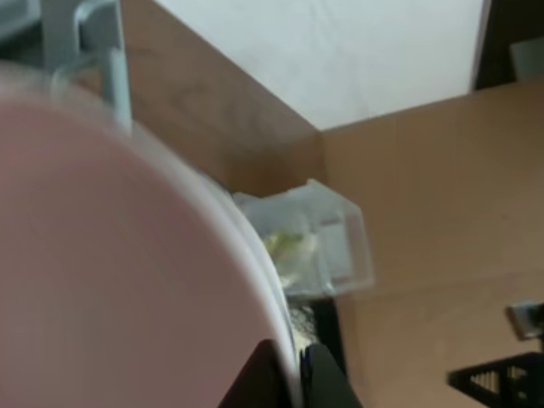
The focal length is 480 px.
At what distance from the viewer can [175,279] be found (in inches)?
3.98

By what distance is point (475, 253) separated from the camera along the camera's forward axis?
3.335 ft

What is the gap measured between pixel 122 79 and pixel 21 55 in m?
0.07

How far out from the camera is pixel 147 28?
48.2cm

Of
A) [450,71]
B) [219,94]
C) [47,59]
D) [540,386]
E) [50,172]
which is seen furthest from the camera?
[450,71]

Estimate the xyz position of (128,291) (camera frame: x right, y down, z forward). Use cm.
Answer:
(-3.1, 1.9, 10.4)

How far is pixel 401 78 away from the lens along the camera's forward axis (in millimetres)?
876

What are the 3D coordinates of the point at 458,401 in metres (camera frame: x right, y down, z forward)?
(0.403, 0.426, 1.014)

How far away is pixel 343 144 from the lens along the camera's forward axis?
113.3 cm

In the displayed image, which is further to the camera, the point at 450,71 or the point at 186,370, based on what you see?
the point at 450,71

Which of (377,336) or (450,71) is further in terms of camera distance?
(377,336)

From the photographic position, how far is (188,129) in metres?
0.52

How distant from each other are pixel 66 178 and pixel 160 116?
391 mm

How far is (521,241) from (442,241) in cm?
16.2

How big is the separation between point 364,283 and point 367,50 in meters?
0.37

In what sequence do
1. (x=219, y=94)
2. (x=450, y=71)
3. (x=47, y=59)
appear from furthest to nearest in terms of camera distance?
(x=450, y=71), (x=219, y=94), (x=47, y=59)

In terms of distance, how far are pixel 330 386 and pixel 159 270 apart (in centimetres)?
4.6

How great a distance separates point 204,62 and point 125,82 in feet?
1.22

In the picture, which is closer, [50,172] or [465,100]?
[50,172]

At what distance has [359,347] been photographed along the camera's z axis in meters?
1.09

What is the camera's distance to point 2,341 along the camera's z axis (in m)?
0.11

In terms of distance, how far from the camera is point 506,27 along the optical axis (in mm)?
942

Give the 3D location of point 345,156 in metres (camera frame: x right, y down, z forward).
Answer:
(0.176, -0.114, 1.129)
